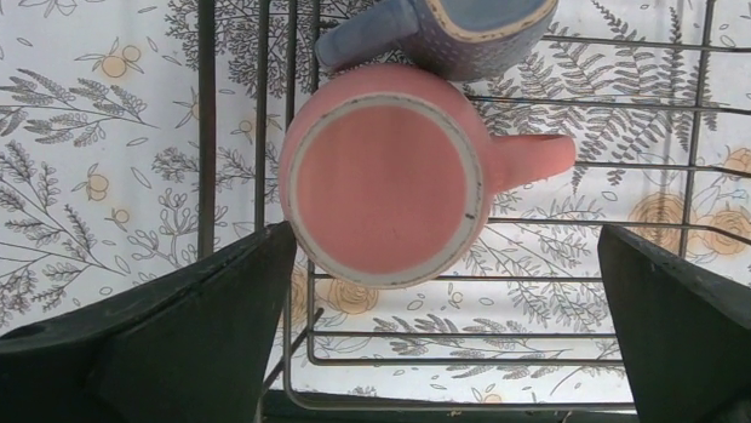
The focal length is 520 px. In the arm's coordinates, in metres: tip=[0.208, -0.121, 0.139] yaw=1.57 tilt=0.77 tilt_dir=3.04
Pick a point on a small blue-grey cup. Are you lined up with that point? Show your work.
Small blue-grey cup: pixel (465, 10)
Going straight down, the gripper lands at: (443, 234)
Offset right in the picture ≈ 0.008 m
Offset up in the picture ≈ 0.065 m
Picture right, in the arm's axes = (cos(yaw), sin(yaw)) = (cos(1.57), sin(1.57)) = (0.001, 1.000)
Picture up, in the arm's axes = (-sin(yaw), cos(yaw)) = (-1.000, 0.001)
Move = offset right × picture right + offset up × picture up = 0.008 × (0.001, 1.000) + 0.065 × (-1.000, 0.001) = (-0.065, 0.008) m
Target = tip + move = (0.208, -0.121) + (-0.065, 0.008) = (0.143, -0.113) m
Distance to move = √((-0.065)² + 0.008²) = 0.065 m
Lined up (within 0.02 m)? 0.065 ≥ 0.02, so no
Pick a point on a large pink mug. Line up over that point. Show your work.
Large pink mug: pixel (394, 164)
Going straight down, the gripper lands at: (443, 234)
Offset right in the picture ≈ -0.014 m
Offset up in the picture ≈ 0.020 m
Picture right, in the arm's axes = (cos(yaw), sin(yaw)) = (cos(1.57), sin(1.57)) = (0.001, 1.000)
Picture up, in the arm's axes = (-sin(yaw), cos(yaw)) = (-1.000, 0.001)
Move = offset right × picture right + offset up × picture up = -0.014 × (0.001, 1.000) + 0.020 × (-1.000, 0.001) = (-0.020, -0.014) m
Target = tip + move = (0.208, -0.121) + (-0.020, -0.014) = (0.188, -0.135) m
Distance to move = √((-0.020)² + (-0.014)²) = 0.024 m
Already lined up (within 0.02 m)? 0.024 ≥ 0.02, so no
